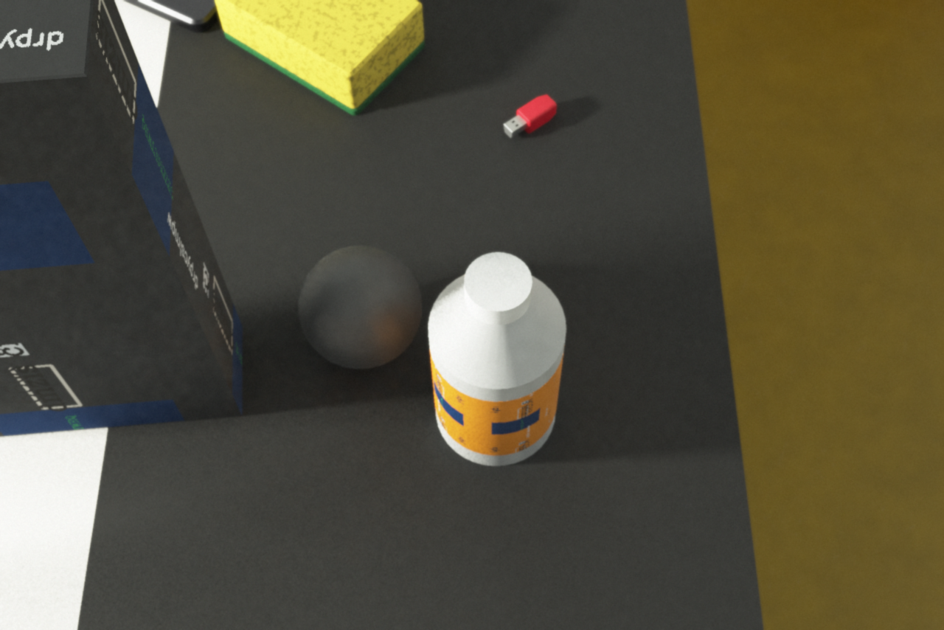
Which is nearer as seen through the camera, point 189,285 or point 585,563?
point 189,285

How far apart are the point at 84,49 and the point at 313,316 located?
0.237m

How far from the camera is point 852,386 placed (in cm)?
151.3

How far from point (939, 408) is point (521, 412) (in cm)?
109.3

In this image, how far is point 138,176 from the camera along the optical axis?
1.478 feet

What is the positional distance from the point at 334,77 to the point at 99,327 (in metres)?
0.246

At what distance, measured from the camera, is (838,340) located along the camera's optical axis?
5.067 ft

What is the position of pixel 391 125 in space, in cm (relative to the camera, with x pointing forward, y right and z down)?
(73.4, -5.0, -11.9)

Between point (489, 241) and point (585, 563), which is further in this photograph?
point (489, 241)

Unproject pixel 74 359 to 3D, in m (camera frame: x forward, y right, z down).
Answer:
(0.566, -0.192, 0.022)

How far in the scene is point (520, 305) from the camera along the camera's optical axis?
1.685 feet

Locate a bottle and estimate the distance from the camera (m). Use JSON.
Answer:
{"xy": [496, 361], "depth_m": 0.533}

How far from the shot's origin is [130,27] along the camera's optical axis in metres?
0.775

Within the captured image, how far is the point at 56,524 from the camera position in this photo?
61.3cm

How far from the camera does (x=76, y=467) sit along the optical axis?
0.628 meters

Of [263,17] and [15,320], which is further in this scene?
[263,17]

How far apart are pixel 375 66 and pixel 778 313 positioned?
976mm

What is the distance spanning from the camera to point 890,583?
1390mm
